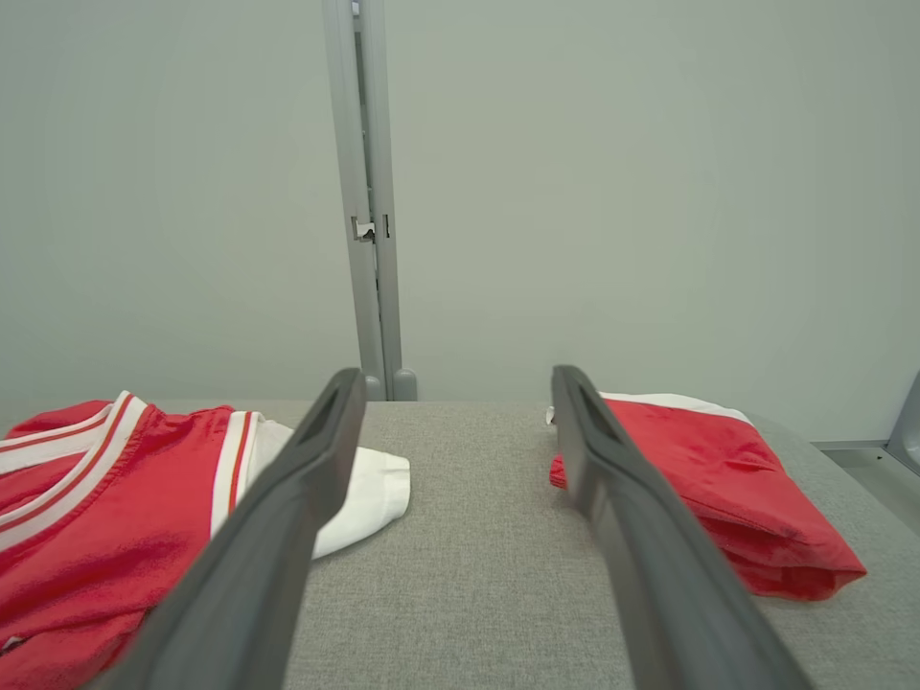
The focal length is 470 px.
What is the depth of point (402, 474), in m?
0.316
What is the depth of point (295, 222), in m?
0.678
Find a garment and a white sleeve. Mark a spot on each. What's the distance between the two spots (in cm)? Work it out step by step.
Garment: at (695, 437), depth ≈ 33.8 cm
White sleeve: at (379, 487), depth ≈ 30.6 cm
Difference across the image ≈ 22.5 cm
Depth difference = 33.8 − 30.6 = 3.2 cm
Total distance = √(difference across the image² + depth difference²) = √(22.5² + 3.2²) = 22.7 cm
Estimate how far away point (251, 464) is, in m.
0.278
